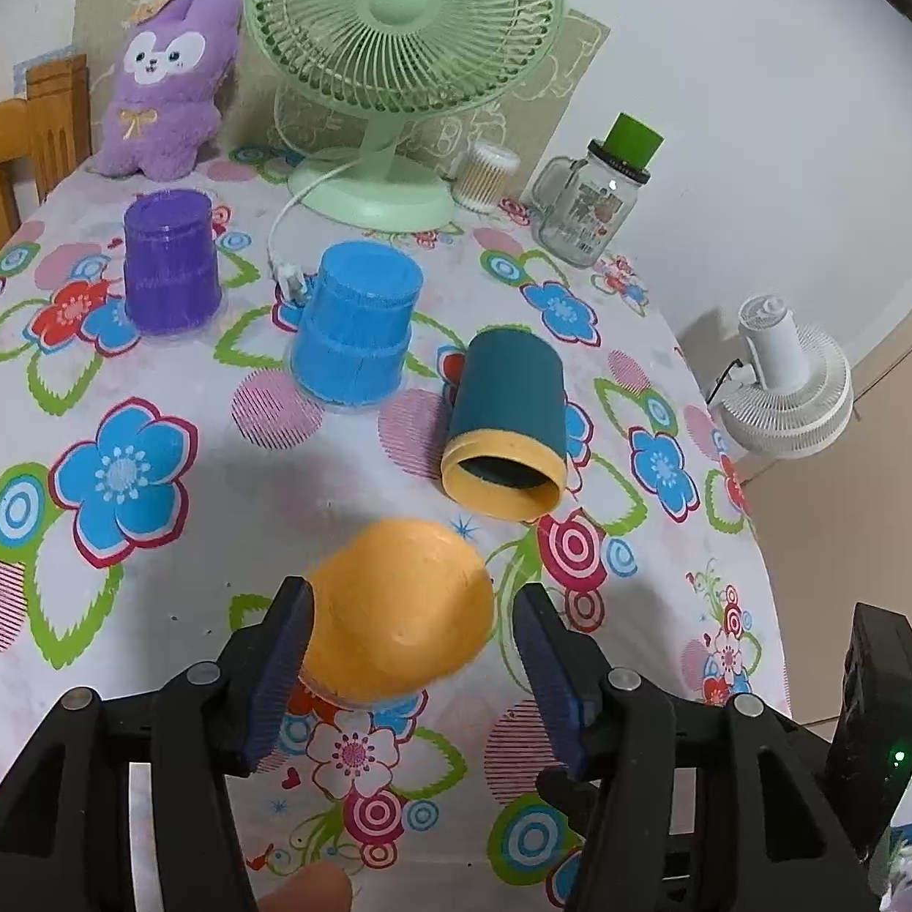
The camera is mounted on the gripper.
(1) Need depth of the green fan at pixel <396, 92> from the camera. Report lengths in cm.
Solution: The z-distance from the camera to the green fan at pixel <396, 92> is 23.7 centimetres.
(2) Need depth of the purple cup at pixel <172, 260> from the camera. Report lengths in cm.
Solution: The z-distance from the camera to the purple cup at pixel <172, 260> is 20.5 centimetres.
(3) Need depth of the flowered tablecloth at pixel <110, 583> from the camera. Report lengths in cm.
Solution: The z-distance from the camera to the flowered tablecloth at pixel <110, 583> is 17.4 centimetres.
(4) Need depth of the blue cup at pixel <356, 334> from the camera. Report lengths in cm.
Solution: The z-distance from the camera to the blue cup at pixel <356, 334> is 21.5 centimetres.
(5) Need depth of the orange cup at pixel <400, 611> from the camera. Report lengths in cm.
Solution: The z-distance from the camera to the orange cup at pixel <400, 611> is 12.5 centimetres.
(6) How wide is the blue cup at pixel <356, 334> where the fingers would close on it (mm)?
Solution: From the image, the width of the blue cup at pixel <356, 334> is estimated at 60 millimetres.
